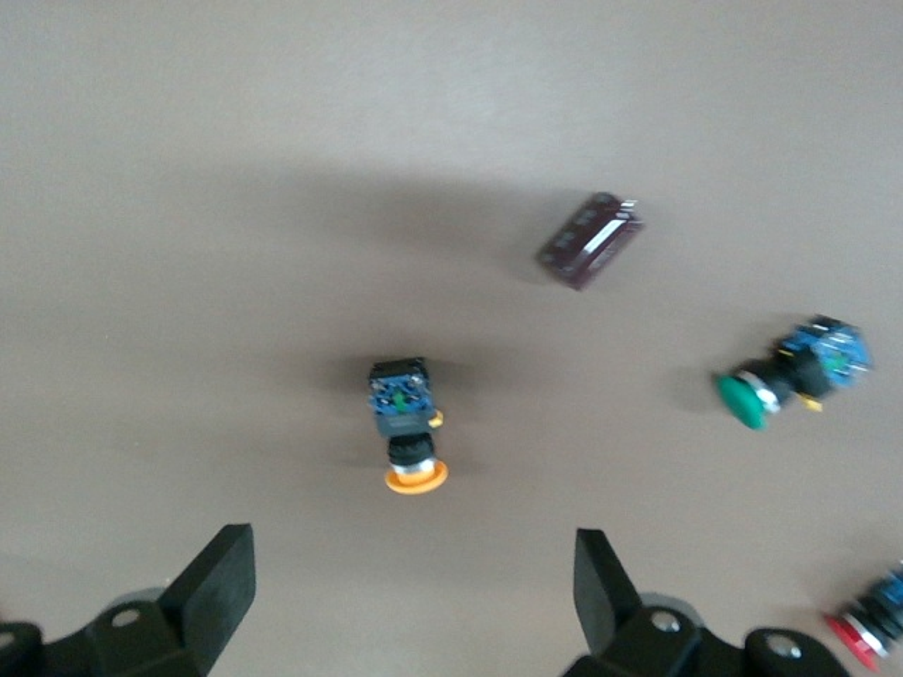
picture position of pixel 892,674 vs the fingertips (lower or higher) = lower
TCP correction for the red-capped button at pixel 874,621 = right 31.8 cm; down 17.1 cm
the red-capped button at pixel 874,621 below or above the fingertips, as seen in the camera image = below
